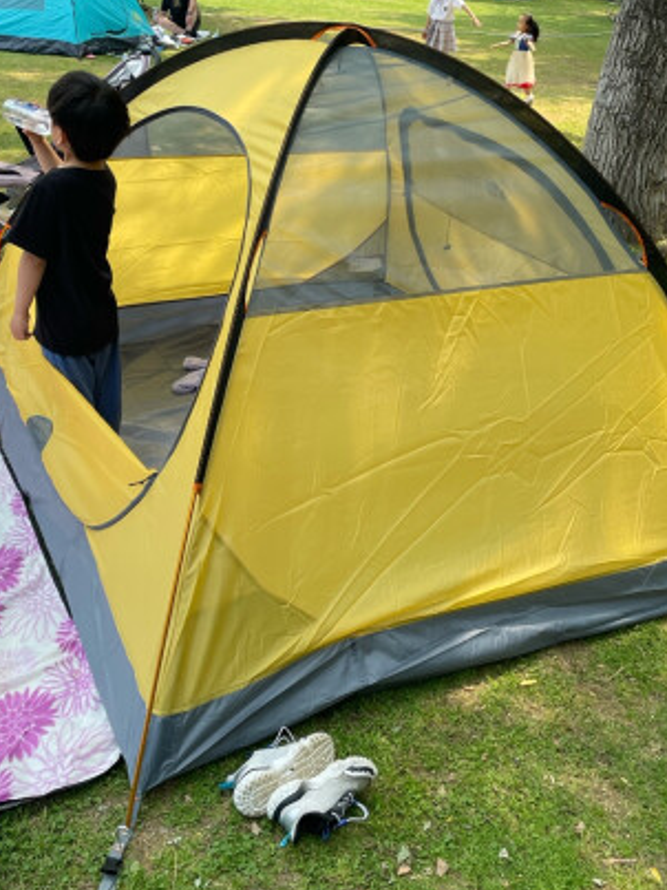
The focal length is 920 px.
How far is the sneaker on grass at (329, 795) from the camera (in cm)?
223.0
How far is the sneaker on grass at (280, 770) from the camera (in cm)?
230.5
